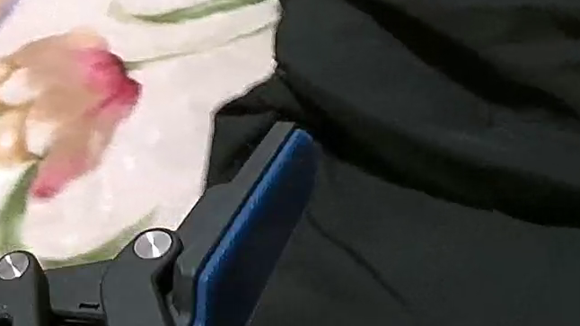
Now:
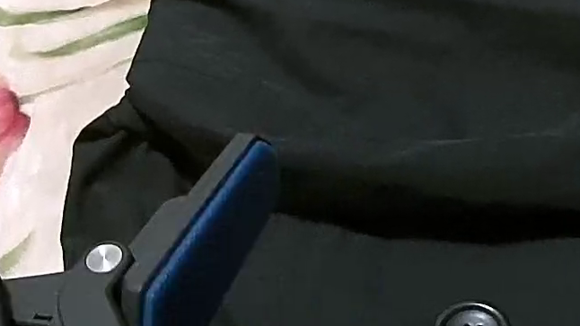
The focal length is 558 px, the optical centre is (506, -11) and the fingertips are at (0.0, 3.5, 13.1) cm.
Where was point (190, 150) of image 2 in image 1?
[356, 134]
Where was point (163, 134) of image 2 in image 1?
[324, 117]
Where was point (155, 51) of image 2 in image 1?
[303, 34]
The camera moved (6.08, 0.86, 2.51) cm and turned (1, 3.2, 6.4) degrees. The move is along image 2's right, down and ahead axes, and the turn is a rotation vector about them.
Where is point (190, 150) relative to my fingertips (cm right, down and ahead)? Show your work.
Match in image 1: (356, 134)
Lens distortion: too large to triangulate
Depth by eye ≈ 19.8 cm
Right of the camera ≈ -13.1 cm
Down from the camera ≈ 6.7 cm
From the fingertips = (right, down, depth) - fingertips = (-13.1, 6.7, 19.8) - (0.0, 3.5, 13.1) = (-13.1, 3.2, 6.7) cm
Would closing now pinch that exact spot? no
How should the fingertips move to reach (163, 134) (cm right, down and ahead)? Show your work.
Match in image 1: (324, 117)
Lens distortion: too large to triangulate
Depth by eye ≈ 20.3 cm
Right of the camera ≈ -14.9 cm
Down from the camera ≈ 6.3 cm
From the fingertips = (right, down, depth) - fingertips = (-14.9, 6.3, 20.3) - (0.0, 3.5, 13.1) = (-14.9, 2.8, 7.2) cm
Would closing now pinch that exact spot? no
